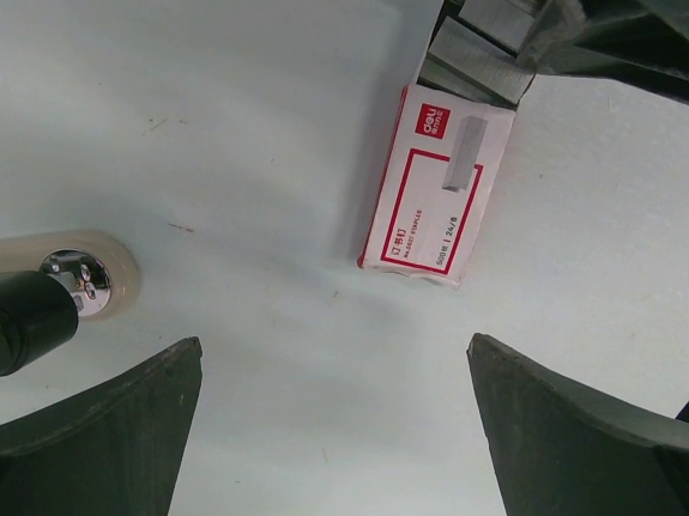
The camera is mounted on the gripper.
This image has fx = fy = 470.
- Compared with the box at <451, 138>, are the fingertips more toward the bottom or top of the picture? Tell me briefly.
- The fingertips are nearer the bottom of the picture than the box at <451, 138>.
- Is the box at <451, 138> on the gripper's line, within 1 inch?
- No.
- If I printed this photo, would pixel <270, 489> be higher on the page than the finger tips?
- No.
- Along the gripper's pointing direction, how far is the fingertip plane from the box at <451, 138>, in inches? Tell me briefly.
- About 2.3 inches, forward only.
